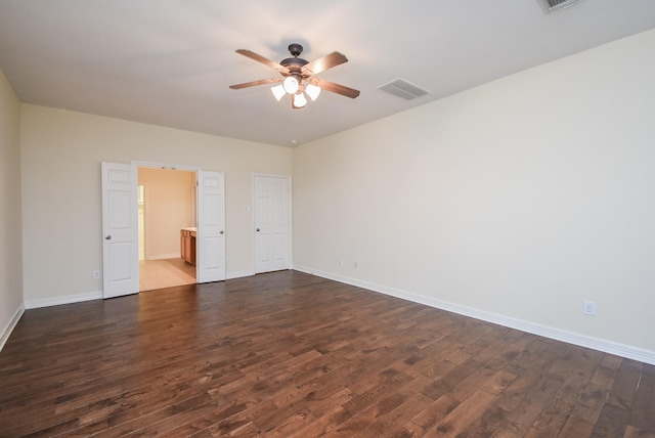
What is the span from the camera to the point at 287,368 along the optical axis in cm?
252

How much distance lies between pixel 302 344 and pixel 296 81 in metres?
2.50

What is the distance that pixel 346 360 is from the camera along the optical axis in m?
2.66

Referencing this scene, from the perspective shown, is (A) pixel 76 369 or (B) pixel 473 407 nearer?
(B) pixel 473 407

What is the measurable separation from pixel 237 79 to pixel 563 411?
13.5 feet

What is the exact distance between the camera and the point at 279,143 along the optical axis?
21.1 ft

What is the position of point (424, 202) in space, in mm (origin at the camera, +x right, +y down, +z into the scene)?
(1389, -243, 4238)

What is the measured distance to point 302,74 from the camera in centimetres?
263

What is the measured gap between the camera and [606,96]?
9.09ft

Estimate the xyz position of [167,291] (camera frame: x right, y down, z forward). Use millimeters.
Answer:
(-2707, 1220, 4988)

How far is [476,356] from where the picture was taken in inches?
108

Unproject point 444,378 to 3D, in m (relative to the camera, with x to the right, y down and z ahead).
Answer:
(0.95, 1.29, 2.39)

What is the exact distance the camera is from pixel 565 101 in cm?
299

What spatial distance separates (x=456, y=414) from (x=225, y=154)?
5521mm

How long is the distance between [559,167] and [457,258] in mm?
1504

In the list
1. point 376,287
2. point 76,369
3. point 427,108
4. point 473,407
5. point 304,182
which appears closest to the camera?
point 473,407

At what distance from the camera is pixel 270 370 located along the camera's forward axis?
2.48 meters

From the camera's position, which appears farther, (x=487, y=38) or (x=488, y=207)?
(x=488, y=207)

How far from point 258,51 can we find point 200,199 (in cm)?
342

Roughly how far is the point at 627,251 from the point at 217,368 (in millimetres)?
3814

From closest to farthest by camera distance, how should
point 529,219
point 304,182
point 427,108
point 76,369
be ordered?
1. point 76,369
2. point 529,219
3. point 427,108
4. point 304,182

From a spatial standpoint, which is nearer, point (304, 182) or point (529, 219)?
point (529, 219)

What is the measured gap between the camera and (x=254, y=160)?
627cm
